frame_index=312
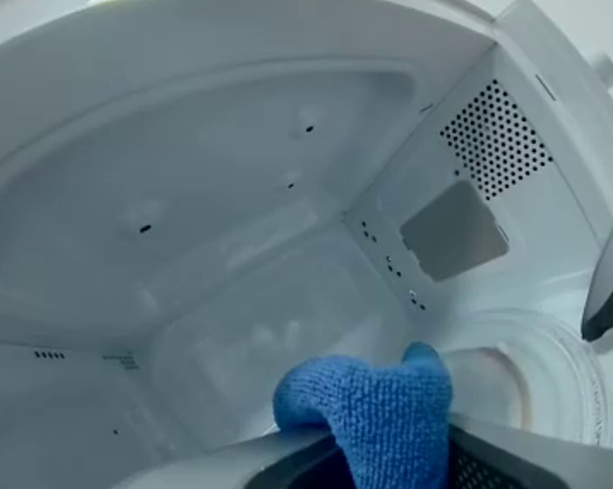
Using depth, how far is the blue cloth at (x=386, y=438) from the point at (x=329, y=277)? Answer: 10.5 inches.
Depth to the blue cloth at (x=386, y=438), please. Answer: 2.0 inches.
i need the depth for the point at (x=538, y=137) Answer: 4.4 inches.
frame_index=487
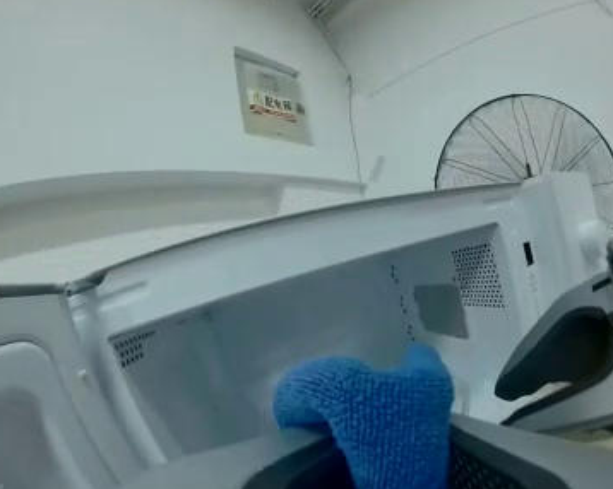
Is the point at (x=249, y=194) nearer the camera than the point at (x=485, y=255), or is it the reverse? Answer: The point at (x=485, y=255).
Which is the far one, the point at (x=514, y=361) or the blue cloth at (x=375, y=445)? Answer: The point at (x=514, y=361).
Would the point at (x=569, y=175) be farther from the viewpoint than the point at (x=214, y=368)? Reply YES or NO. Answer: NO.
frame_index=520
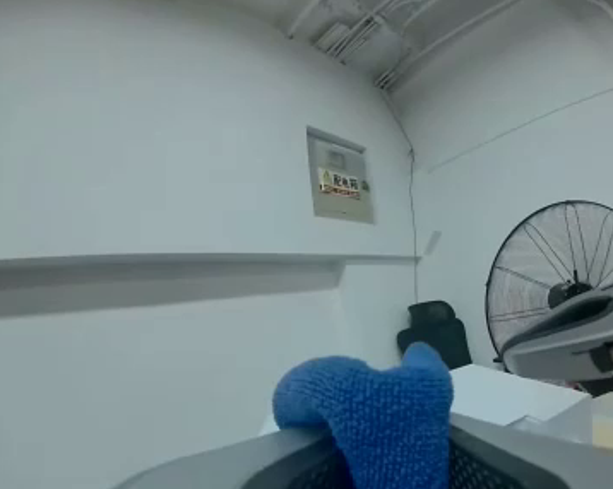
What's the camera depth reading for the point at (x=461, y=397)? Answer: 11.6 inches.
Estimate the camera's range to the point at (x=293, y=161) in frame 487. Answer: 53.4 inches.
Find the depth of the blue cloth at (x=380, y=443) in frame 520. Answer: 2.0 inches.
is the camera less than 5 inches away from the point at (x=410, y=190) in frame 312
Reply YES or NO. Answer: NO.
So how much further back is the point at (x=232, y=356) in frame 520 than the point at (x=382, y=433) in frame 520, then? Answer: 40.5 inches.
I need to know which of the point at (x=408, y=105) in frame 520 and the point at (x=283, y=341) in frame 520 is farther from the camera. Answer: The point at (x=408, y=105) in frame 520.
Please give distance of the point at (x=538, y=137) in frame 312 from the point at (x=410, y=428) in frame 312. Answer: 6.7 inches.
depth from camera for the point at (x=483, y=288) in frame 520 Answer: 52.0 inches.
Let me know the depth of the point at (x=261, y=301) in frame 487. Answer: 15.5 inches.
